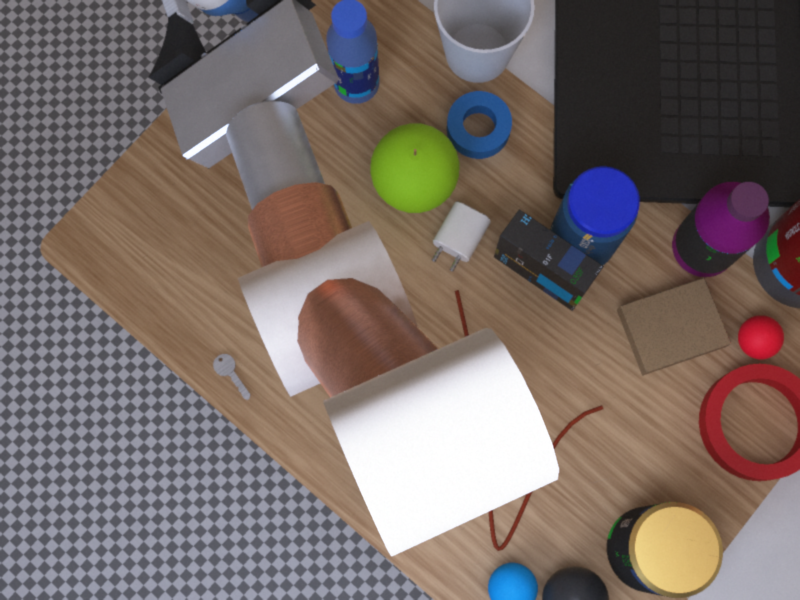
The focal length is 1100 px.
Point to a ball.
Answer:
[761, 337]

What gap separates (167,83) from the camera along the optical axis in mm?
733

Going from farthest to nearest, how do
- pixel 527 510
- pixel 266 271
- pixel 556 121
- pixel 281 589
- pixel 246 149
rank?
1. pixel 281 589
2. pixel 556 121
3. pixel 527 510
4. pixel 246 149
5. pixel 266 271

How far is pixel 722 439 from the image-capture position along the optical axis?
3.179 feet

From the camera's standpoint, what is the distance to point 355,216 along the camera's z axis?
1042 millimetres

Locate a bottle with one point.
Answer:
(353,52)

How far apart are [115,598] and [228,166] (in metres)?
0.823

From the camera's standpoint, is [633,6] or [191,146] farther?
[633,6]

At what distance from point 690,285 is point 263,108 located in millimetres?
487

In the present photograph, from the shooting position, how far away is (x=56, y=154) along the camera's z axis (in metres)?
1.751

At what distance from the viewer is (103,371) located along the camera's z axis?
1674mm

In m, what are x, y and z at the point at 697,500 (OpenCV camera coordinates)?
(0.265, 0.179, 0.981)

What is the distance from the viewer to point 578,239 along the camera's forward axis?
3.073 feet

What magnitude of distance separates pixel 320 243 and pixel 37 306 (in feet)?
3.863

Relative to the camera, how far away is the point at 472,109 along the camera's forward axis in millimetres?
1051

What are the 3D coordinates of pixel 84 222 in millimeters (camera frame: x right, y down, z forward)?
(-299, -73, 1043)

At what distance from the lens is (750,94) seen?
105.1cm

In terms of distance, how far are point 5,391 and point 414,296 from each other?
90.0 cm

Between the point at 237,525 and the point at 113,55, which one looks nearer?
the point at 237,525
